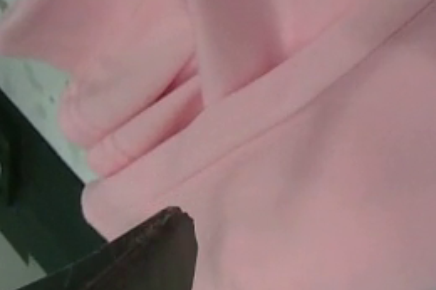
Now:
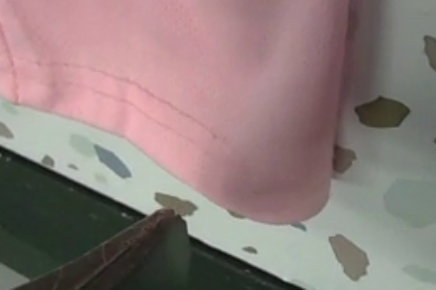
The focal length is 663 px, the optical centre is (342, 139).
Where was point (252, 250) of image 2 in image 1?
out of view
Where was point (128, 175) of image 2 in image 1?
out of view
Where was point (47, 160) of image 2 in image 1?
out of view
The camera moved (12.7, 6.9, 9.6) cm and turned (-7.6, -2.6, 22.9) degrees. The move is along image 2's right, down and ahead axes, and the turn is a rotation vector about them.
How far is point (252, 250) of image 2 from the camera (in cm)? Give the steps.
In image 1: out of view, so can't triangulate
Depth by eye: about 21.9 cm
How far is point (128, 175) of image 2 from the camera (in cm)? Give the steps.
In image 1: out of view, so can't triangulate
Depth by eye: about 22.4 cm
